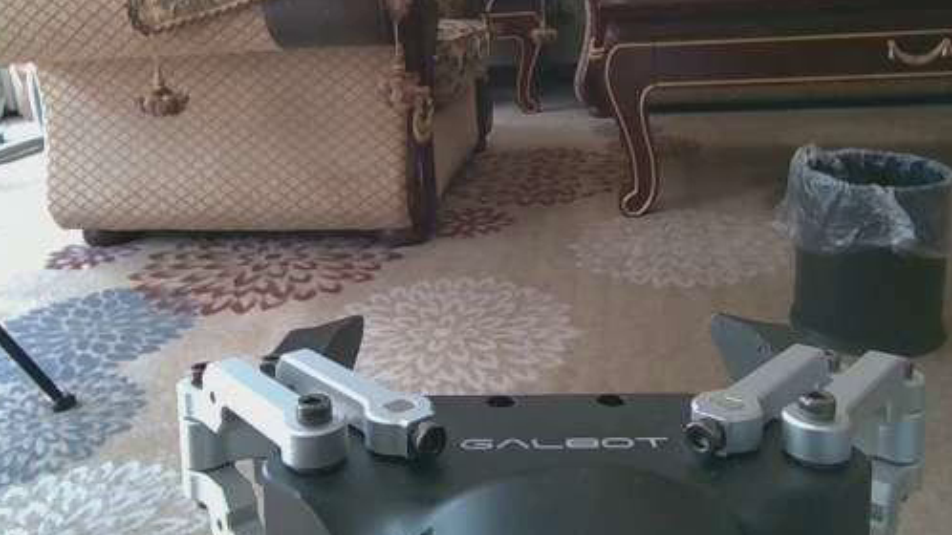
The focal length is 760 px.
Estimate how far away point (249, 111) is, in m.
1.612
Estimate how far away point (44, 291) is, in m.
1.544
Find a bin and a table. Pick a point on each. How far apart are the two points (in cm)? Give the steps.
Bin: at (870, 247), depth ≈ 106.2 cm
Table: at (842, 33), depth ≈ 161.2 cm
Difference in the image plane ≈ 44.7 cm
Depth difference = 161.2 - 106.2 = 55.0 cm
Straight-line distance = √(difference in the image plane² + depth difference²) = √(44.7² + 55.0²) = 70.9 cm
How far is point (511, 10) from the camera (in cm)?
293.3
